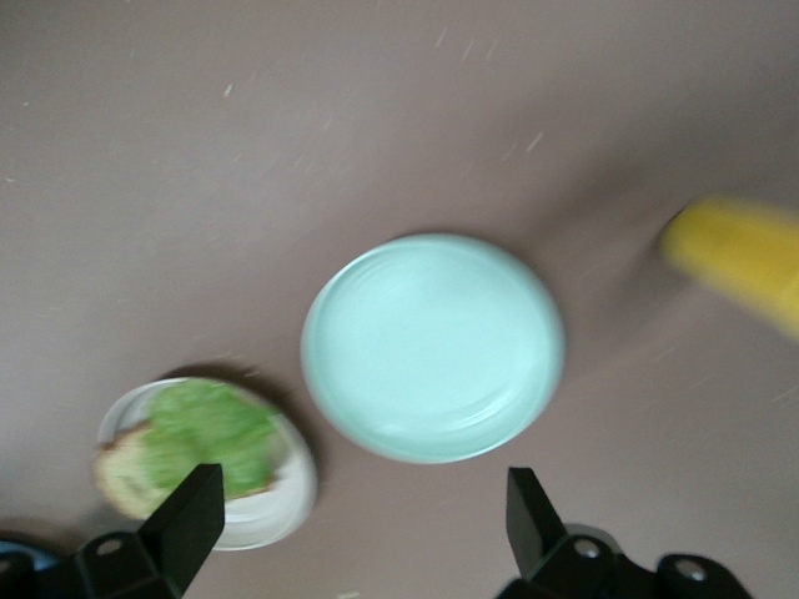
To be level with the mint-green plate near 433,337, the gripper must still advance 0.238 m.
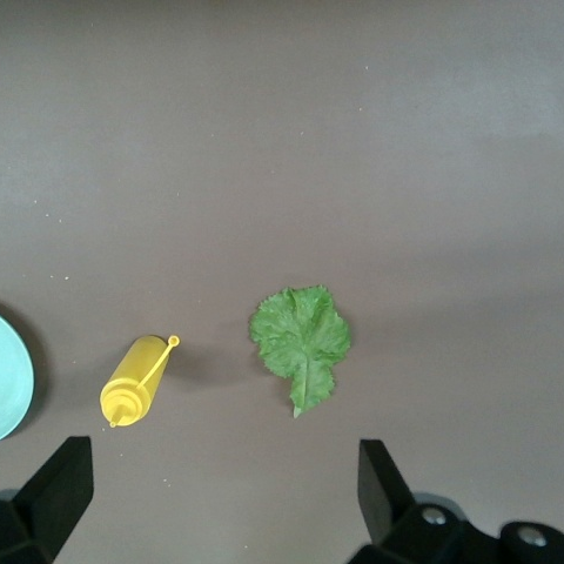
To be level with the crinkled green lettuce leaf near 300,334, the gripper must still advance 0.396 m.
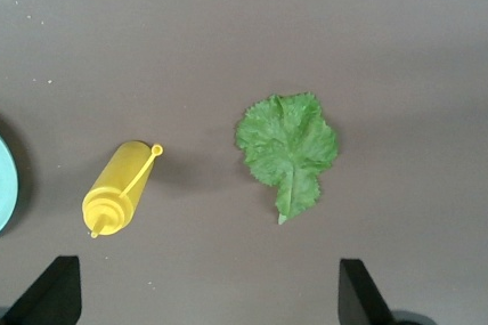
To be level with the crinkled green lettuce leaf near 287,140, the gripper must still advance 0.373 m.
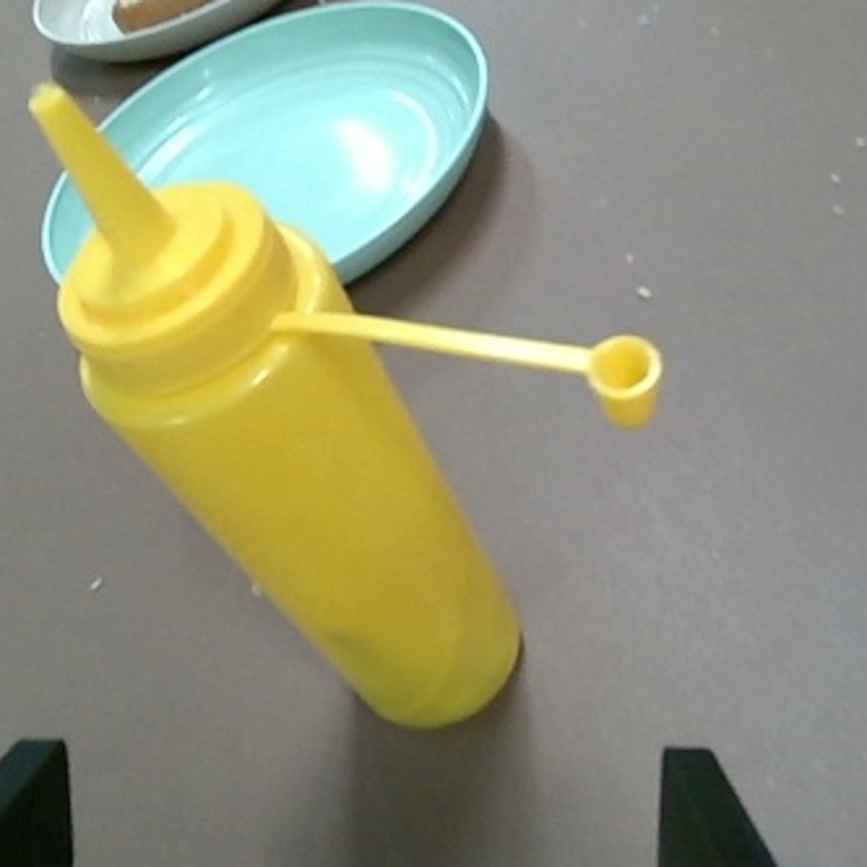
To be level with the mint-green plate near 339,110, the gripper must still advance 0.308 m.
